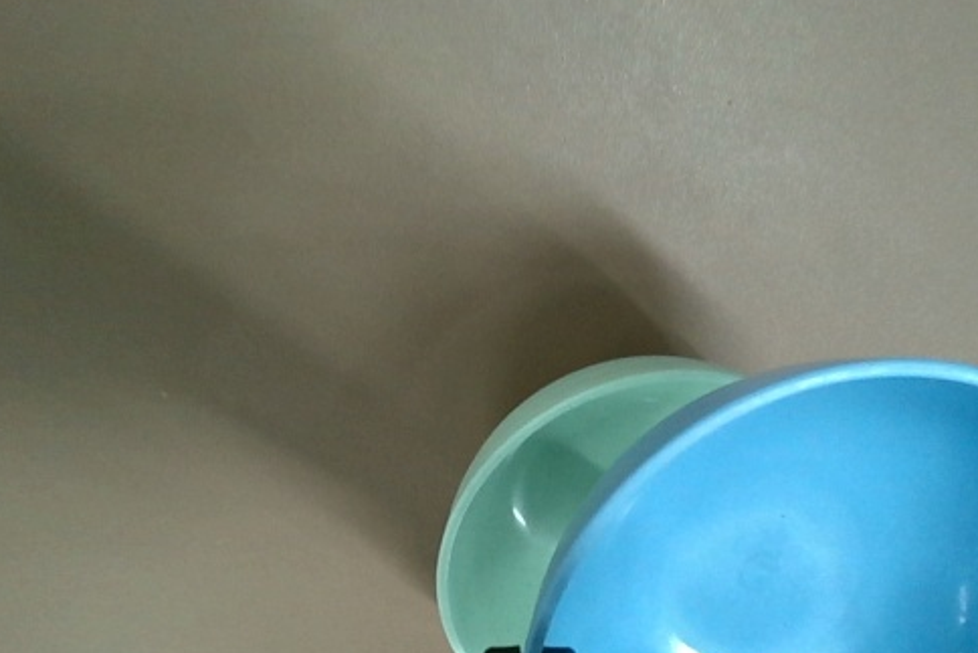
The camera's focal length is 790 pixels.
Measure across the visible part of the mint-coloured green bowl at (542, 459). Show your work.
Real size ≈ 10.0 cm
Edges: (441, 618), (654, 358)
Size in pixels = √((654 - 441)² + (618 - 358)²) = 336 px
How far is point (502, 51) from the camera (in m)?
0.22
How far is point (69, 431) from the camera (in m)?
0.24
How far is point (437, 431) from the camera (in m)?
0.27
